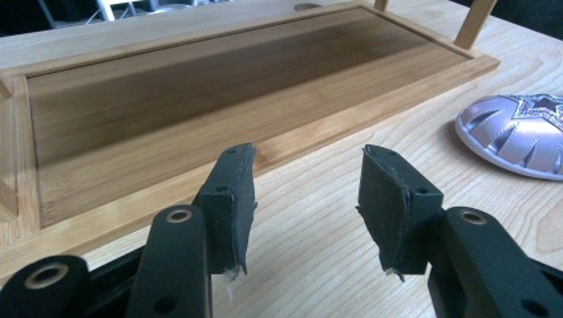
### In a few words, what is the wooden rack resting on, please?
A light wood-grain tabletop

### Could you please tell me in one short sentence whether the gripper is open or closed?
The gripper is open.

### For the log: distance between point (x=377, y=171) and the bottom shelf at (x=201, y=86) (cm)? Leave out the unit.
22.5

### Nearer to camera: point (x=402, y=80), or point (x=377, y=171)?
point (x=377, y=171)

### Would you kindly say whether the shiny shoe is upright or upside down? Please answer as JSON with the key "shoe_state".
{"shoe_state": "upright"}

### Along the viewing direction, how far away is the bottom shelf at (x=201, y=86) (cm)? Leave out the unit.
27.3

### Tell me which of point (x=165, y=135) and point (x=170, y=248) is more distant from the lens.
point (x=165, y=135)

